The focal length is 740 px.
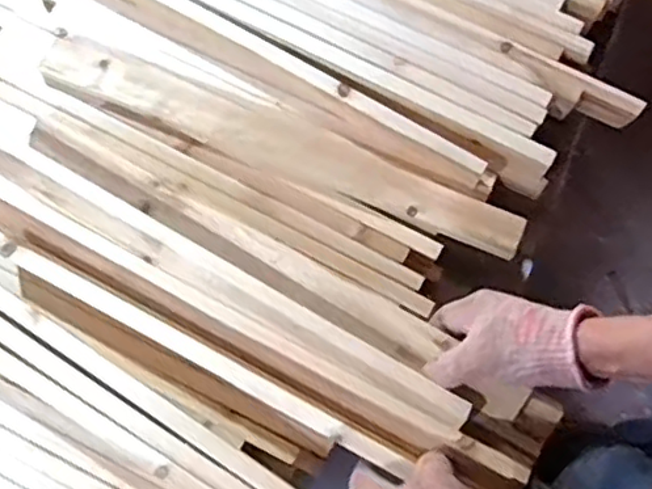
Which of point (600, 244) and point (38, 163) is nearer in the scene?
point (38, 163)

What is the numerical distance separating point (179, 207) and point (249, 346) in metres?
0.137

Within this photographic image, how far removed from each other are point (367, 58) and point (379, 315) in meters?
0.250

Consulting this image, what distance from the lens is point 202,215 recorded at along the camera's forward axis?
0.651 meters

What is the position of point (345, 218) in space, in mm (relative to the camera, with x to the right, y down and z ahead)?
(19, -25, 705)

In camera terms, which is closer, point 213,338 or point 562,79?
point 213,338

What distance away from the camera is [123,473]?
639 millimetres

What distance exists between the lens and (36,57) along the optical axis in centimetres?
75.3

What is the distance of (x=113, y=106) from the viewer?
727 mm

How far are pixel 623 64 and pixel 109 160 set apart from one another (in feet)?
4.207

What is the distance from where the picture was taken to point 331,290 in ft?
2.073

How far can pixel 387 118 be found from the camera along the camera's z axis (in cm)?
69.8

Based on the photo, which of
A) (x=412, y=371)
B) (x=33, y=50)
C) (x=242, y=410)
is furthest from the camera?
(x=33, y=50)

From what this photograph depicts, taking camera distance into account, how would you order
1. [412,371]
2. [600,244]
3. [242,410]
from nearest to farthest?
1. [412,371]
2. [242,410]
3. [600,244]

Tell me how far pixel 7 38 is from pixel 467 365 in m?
0.570

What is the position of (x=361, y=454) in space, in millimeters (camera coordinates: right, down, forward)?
(29, 169, 602)

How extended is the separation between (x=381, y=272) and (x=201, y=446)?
22.3 centimetres

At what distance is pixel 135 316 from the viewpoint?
639 millimetres

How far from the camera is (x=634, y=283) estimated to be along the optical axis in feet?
4.688

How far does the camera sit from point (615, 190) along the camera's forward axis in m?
1.489

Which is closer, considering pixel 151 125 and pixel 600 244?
pixel 151 125

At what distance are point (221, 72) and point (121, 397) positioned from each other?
12.98 inches

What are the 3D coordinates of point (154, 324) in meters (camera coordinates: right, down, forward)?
(-0.146, 0.068, 0.636)
